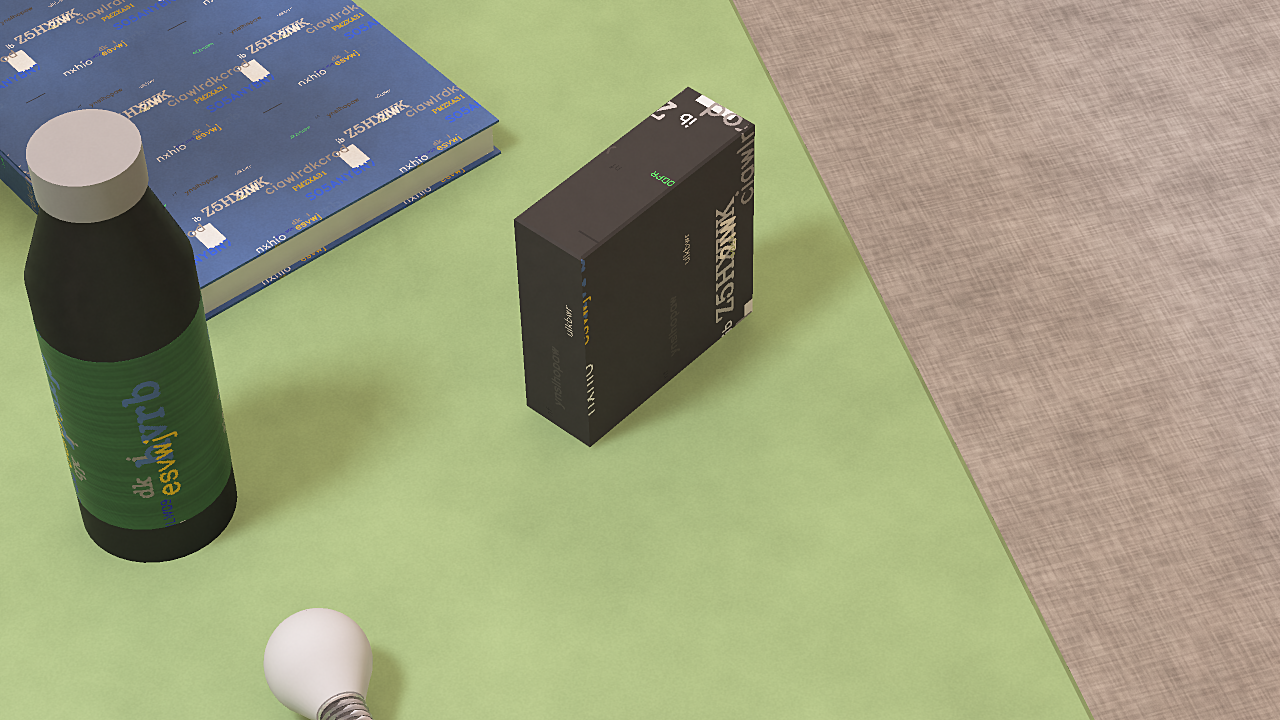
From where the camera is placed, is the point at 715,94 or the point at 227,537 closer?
the point at 227,537

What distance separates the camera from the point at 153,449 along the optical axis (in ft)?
2.649

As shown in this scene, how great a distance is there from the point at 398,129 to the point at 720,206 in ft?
0.457

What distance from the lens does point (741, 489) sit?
0.857 metres

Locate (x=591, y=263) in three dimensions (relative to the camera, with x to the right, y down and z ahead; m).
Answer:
(-0.014, -0.027, 0.816)

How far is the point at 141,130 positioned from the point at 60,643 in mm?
201

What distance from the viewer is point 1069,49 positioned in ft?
6.928

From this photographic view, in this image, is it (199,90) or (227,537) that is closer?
(227,537)

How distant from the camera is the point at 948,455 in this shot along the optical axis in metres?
0.864

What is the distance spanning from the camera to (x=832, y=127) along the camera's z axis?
2.058 metres

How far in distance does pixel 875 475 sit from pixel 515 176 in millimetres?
173

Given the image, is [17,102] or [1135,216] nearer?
[17,102]

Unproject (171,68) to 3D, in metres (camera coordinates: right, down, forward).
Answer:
(-0.157, -0.098, 0.970)

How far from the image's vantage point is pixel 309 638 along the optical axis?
2.572ft

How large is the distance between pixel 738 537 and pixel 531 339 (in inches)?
3.33

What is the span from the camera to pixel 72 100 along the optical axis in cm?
96.0

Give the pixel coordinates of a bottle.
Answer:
(125, 344)

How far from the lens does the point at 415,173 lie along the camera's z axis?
0.940m
